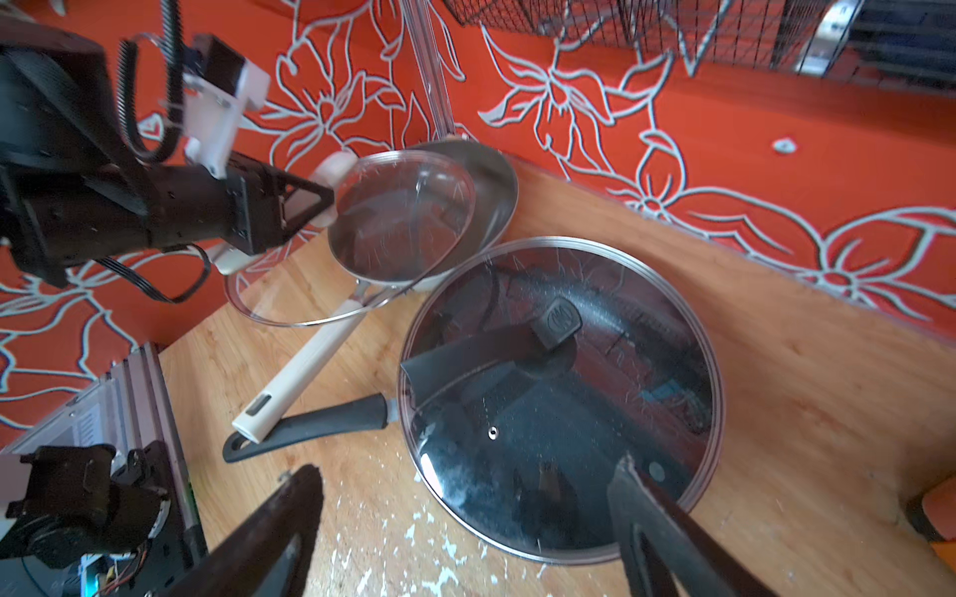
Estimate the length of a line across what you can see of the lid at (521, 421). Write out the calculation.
Physical span ≈ 29.8 cm
Opposite edges: (427, 483), (691, 311)
Apparent span = √((691 - 427)² + (483 - 311)²) = 315 px
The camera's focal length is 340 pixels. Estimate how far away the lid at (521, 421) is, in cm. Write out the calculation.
Depth = focal length × physical span / apparent span = 340 × 29.8 / 315 = 32.2 cm
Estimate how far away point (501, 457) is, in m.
0.29
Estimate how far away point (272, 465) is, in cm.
42.8
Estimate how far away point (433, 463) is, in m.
0.30
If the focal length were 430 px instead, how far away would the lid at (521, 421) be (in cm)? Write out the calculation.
Depth = focal length × physical span / apparent span = 430 × 29.8 / 315 = 40.7 cm
